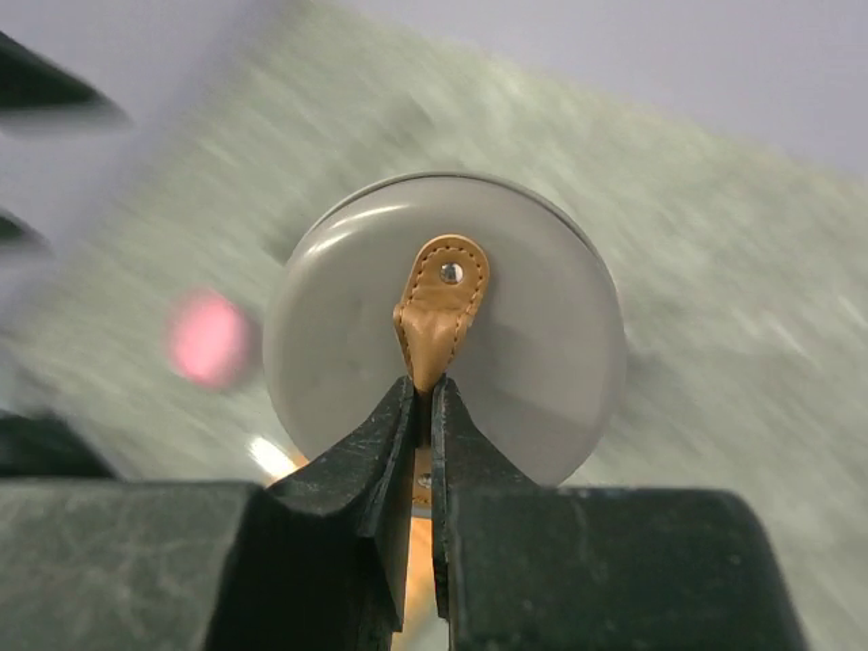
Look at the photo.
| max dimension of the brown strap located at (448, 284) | 1.5 inches |
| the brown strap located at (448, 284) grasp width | 0.7 inches |
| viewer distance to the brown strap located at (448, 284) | 5.4 inches |
